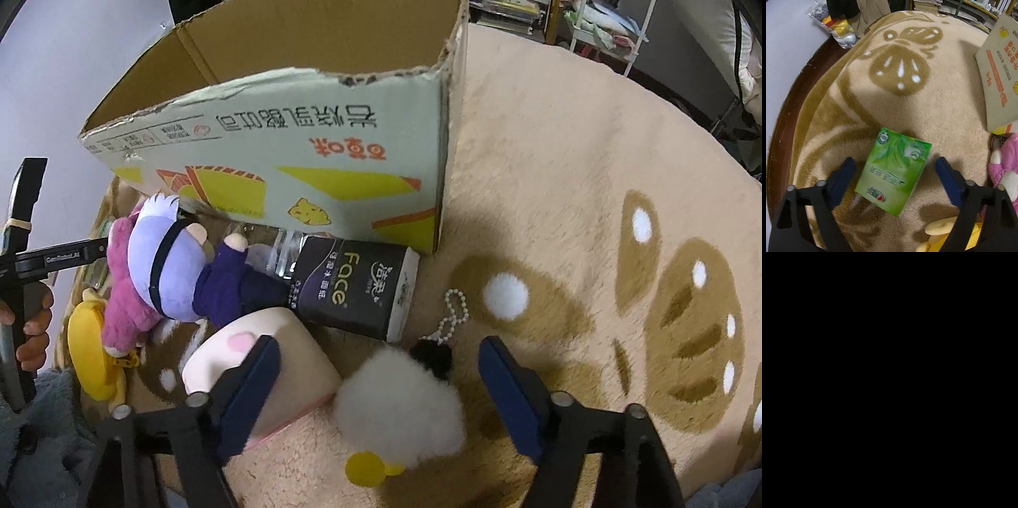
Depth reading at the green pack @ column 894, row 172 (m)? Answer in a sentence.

The camera is 0.10 metres from the green pack @ column 894, row 172.

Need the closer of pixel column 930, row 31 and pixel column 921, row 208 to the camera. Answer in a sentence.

Pixel column 921, row 208 is nearer the lens.

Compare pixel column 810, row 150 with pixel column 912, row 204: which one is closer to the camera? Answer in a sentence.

Pixel column 912, row 204 is nearer the lens.

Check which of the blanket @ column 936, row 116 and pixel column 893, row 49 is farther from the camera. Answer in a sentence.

Pixel column 893, row 49 is farther.

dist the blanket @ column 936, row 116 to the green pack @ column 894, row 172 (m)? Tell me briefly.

Roughly 0.08 metres.

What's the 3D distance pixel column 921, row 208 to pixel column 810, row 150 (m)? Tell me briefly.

Somewhere around 0.16 metres.

